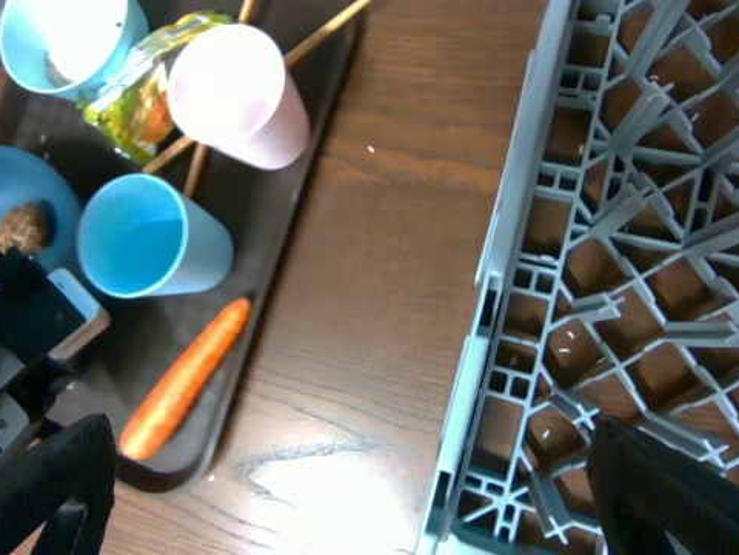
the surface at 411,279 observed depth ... 349 millimetres
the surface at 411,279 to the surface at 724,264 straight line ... 188 millimetres
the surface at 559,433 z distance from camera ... 310 millimetres
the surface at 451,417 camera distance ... 234 millimetres
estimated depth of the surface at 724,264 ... 299 millimetres
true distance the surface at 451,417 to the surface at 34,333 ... 242 millimetres
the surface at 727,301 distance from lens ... 291 millimetres
